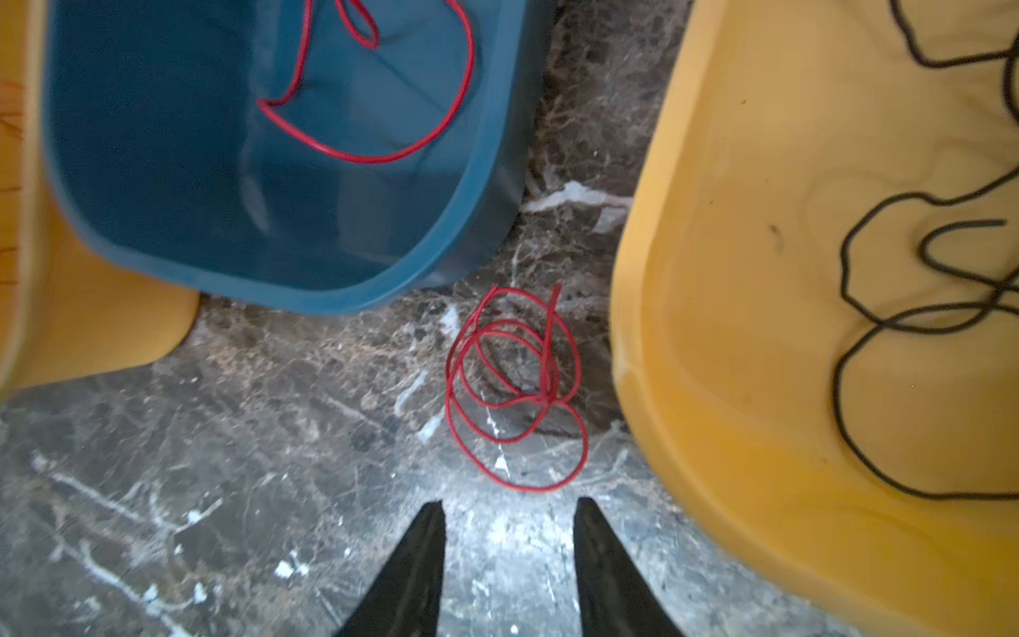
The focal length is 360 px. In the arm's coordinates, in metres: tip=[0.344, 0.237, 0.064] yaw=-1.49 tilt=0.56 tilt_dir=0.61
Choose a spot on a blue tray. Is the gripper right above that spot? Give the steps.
Blue tray: at (330, 300)
Where the gripper would land: (543, 452)
Error right in the image ≈ -0.039 m
Error up in the image ≈ 0.054 m
Image right, in the arm's axes = (cos(yaw), sin(yaw)) = (cos(-1.49), sin(-1.49)) = (0.081, -0.997)
Image up, in the arm's axes = (-sin(yaw), cos(yaw)) = (0.997, 0.081)
Move = error right × image right + error up × image up = -0.039 × (0.081, -0.997) + 0.054 × (0.997, 0.081) = (0.051, 0.043) m
Target = tip + move = (0.344, 0.237) + (0.051, 0.043) = (0.395, 0.280) m
Length of the move = √(0.051² + 0.043²) = 0.067 m
Lined up (within 0.02 m)? 0.067 ≥ 0.02, so no
